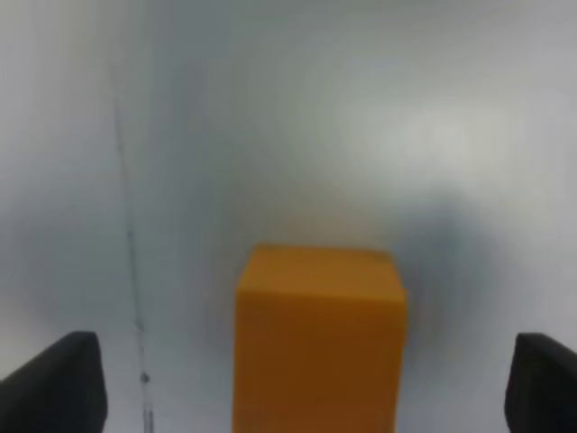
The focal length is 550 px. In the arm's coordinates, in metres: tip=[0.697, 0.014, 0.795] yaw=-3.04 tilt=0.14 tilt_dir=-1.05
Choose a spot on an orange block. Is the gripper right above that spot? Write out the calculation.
Orange block: at (318, 334)
Where the gripper would land: (309, 340)
Offset right in the image: about 0.003 m
Offset up in the image: about 0.002 m
Image right, in the arm's axes = (cos(yaw), sin(yaw)) = (cos(-3.04), sin(-3.04)) = (-0.995, -0.101)
Image up, in the arm's axes = (-sin(yaw), cos(yaw)) = (0.101, -0.995)
Move = offset right * image right + offset up * image up = 0.003 * (-0.995, -0.101) + 0.002 * (0.101, -0.995) = (-0.003, -0.002) m
Target = tip + move = (0.697, 0.014) + (-0.003, -0.002) = (0.694, 0.012) m
Length of the move = sqrt((-0.003)^2 + (-0.002)^2) = 0.004 m
Lined up (within 0.02 m)? 0.004 < 0.02, so yes
